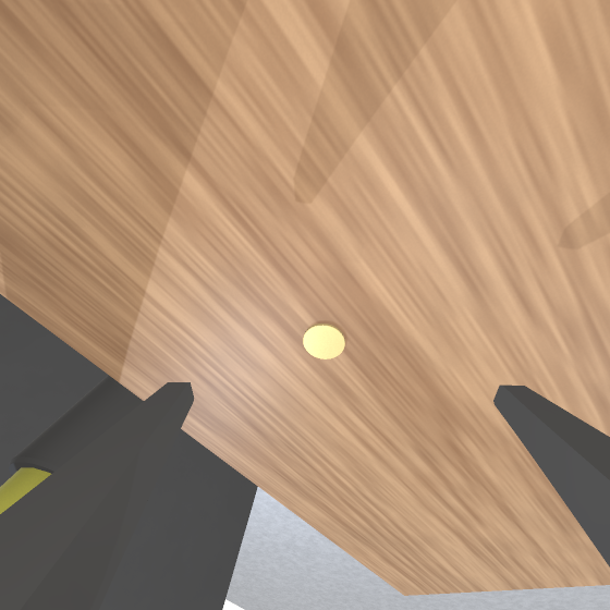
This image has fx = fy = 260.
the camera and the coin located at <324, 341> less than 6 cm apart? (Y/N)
N.
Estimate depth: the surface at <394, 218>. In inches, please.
4.3 in.
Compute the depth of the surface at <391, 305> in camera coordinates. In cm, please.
12.9 cm.
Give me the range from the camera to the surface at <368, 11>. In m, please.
0.082 m.
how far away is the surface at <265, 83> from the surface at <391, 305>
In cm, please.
10.6 cm.
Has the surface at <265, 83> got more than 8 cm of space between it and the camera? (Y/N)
Y.
